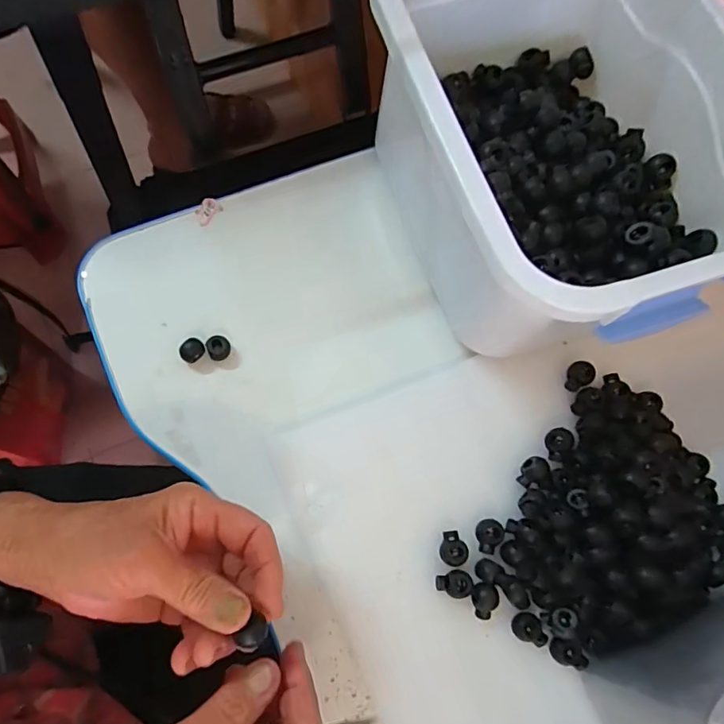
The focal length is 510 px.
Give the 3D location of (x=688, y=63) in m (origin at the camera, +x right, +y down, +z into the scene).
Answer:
(0.192, -0.175, 0.373)

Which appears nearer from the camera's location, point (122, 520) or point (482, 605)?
point (122, 520)

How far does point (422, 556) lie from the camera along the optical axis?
329mm

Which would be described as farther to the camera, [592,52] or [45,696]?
[592,52]

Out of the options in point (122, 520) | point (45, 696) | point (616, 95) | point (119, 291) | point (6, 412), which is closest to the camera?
point (122, 520)

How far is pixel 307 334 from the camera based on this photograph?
0.38m

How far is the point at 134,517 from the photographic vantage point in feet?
0.77

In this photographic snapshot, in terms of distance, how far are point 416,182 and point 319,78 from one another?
1.01 metres

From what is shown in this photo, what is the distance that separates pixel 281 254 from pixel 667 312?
0.828 feet

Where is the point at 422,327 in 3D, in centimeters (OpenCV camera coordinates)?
(4.0, -2.1, 39.1)

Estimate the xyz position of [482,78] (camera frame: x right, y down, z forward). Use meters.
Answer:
(0.083, -0.206, 0.435)

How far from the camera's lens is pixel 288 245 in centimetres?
40.4

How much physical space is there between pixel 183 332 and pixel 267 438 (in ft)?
0.33

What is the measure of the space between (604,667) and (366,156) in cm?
39.9

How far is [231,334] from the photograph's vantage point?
0.37 m

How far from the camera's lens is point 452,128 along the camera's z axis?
0.31 metres

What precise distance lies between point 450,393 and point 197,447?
0.592ft

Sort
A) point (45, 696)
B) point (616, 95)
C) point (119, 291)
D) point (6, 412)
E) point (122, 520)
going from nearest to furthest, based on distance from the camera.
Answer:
1. point (122, 520)
2. point (45, 696)
3. point (119, 291)
4. point (616, 95)
5. point (6, 412)

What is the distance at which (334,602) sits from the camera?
1.046 feet

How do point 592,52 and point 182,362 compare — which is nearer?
point 182,362

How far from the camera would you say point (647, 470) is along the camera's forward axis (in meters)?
0.34

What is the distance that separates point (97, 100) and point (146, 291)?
0.23 meters

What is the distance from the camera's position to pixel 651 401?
38.4cm
